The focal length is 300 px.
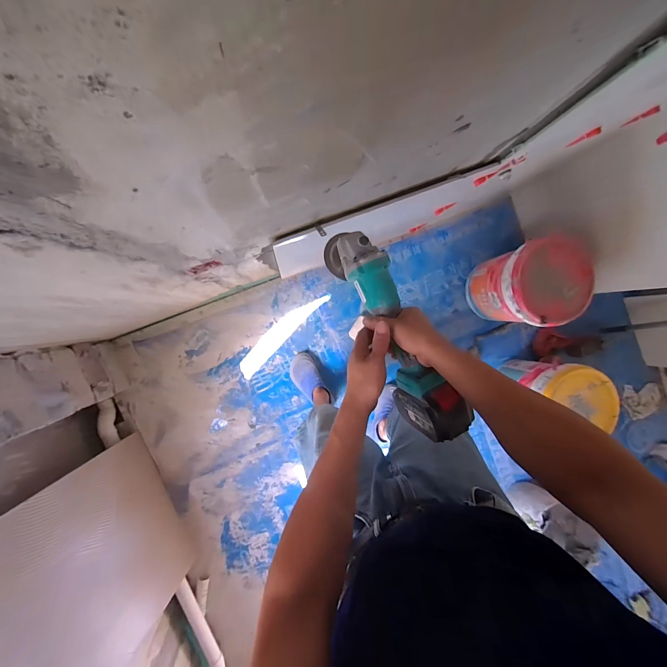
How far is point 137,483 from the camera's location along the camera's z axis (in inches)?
42.88

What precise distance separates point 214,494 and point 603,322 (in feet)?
6.208

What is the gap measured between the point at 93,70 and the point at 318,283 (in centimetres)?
108.8

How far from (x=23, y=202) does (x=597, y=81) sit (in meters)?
0.806

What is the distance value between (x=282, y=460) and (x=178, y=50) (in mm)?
1329

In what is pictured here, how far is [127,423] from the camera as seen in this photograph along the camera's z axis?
3.936ft

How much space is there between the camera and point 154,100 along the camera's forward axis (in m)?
0.229

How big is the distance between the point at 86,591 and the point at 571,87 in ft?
5.343

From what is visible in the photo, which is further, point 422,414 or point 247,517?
point 247,517

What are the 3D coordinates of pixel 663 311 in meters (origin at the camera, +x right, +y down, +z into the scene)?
(1.588, -0.106, 1.449)

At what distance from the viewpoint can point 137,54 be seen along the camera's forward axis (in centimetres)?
19.2

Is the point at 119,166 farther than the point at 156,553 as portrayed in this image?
No

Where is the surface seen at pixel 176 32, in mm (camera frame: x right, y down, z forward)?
(-98, -188, 188)

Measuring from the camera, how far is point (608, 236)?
1.047m

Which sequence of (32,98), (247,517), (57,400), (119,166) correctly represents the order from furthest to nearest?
1. (247,517)
2. (57,400)
3. (119,166)
4. (32,98)

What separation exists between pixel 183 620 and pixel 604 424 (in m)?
1.795

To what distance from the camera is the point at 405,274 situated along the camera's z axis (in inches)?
53.09

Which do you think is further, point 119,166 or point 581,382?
point 581,382

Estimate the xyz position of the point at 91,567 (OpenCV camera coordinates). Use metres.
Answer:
(-0.715, 0.689, 0.887)

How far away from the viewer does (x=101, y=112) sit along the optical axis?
222mm

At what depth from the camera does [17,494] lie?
33.44 inches

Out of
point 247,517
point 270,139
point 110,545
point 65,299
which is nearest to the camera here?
point 270,139

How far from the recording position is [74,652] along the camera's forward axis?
79.5cm
